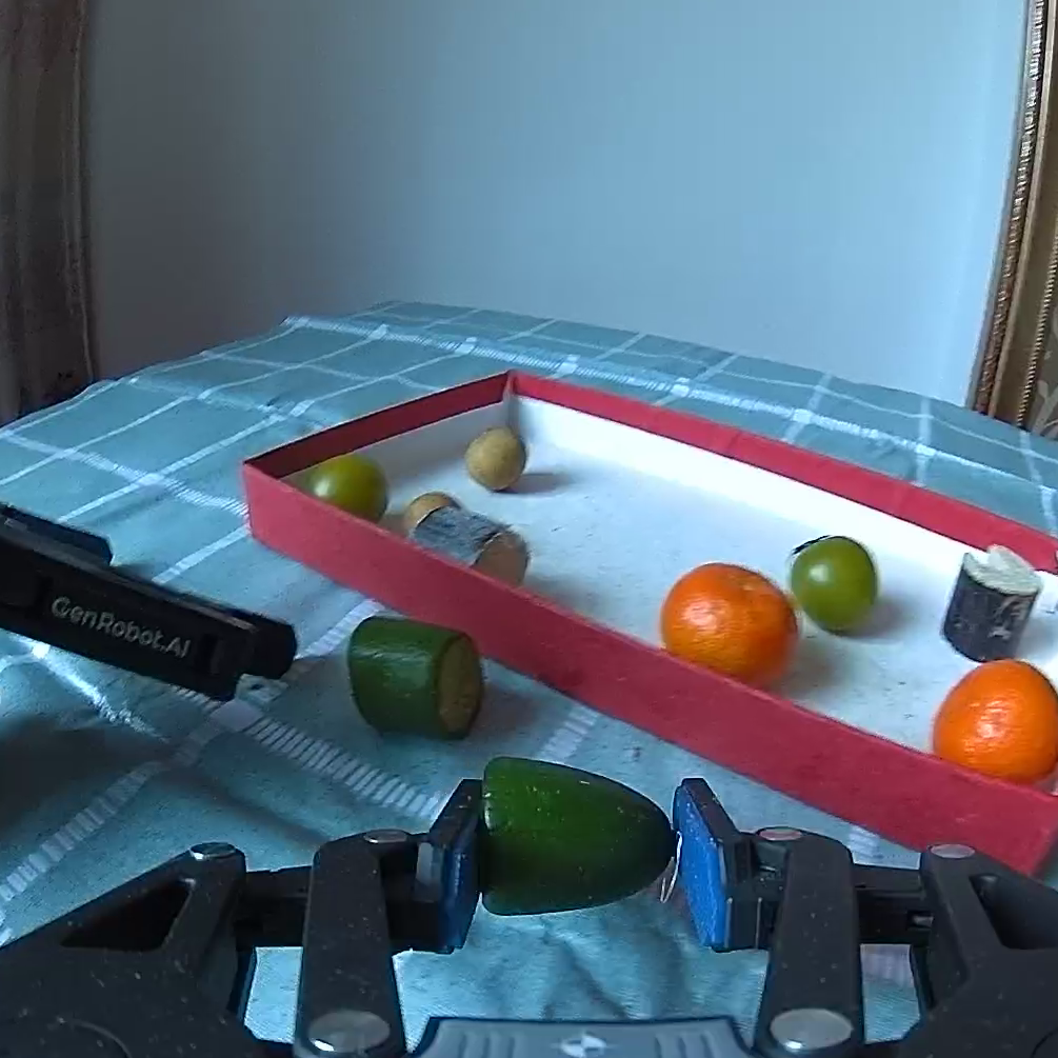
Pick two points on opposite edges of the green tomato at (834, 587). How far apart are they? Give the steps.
True span ≈ 3.5 cm
Endpoints: (834, 536), (834, 632)
Apparent span = 632 - 536 = 96 px
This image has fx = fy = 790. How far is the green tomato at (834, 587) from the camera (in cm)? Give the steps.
Depth = focal length × true span / apparent span = 790 × 3.5 / 96 = 28.8 cm
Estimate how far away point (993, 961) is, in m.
0.06
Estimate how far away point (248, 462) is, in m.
0.30
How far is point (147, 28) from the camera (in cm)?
75.9
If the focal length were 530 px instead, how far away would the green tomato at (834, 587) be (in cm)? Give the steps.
Depth = focal length × true span / apparent span = 530 × 3.5 / 96 = 19.3 cm
